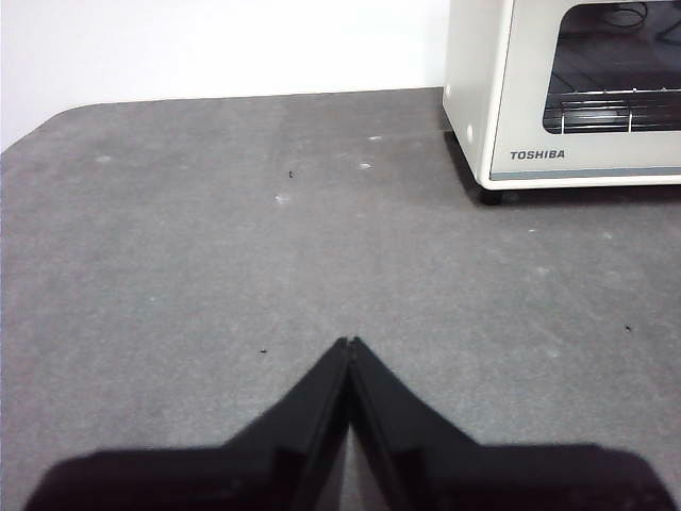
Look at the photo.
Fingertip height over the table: 111 millimetres.
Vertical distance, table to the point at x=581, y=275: 0 millimetres.
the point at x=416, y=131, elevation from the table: 0 millimetres.
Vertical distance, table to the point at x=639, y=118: 77 millimetres.
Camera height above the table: 206 millimetres.
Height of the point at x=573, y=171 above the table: 37 millimetres.
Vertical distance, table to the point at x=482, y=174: 37 millimetres.
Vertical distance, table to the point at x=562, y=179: 31 millimetres.
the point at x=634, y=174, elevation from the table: 34 millimetres.
